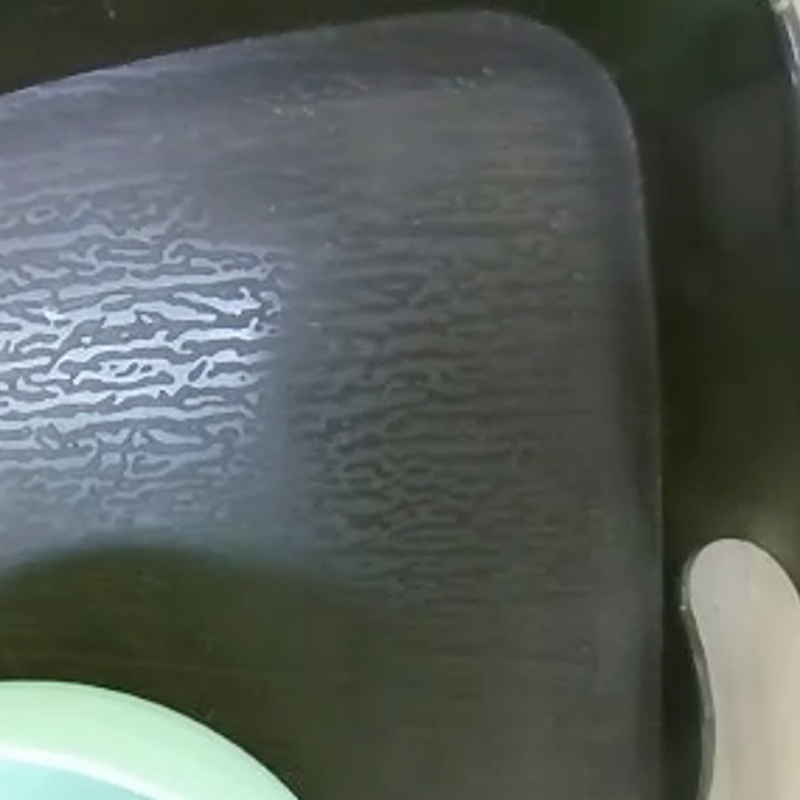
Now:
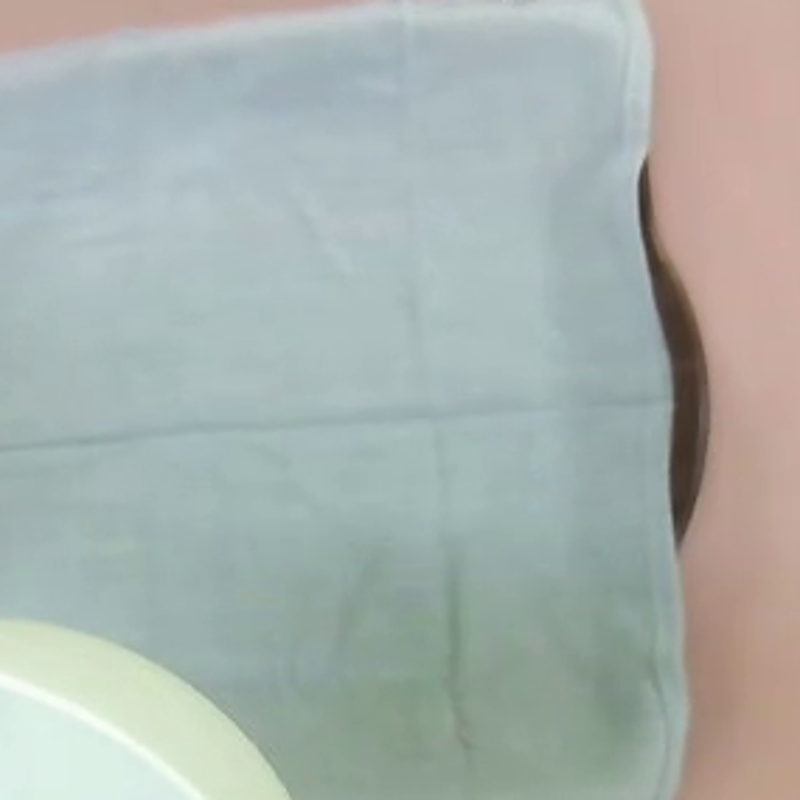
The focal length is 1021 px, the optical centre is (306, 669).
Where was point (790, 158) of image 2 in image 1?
out of view
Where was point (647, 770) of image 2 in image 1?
out of view
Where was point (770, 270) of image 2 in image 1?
out of view
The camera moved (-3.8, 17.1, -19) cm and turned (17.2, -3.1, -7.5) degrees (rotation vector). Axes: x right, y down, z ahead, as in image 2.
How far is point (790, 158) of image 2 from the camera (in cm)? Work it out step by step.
In image 1: out of view, so can't triangulate
Depth ≈ 33.0 cm
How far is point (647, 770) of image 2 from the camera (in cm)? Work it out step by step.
In image 1: out of view, so can't triangulate
Depth ≈ 36.5 cm
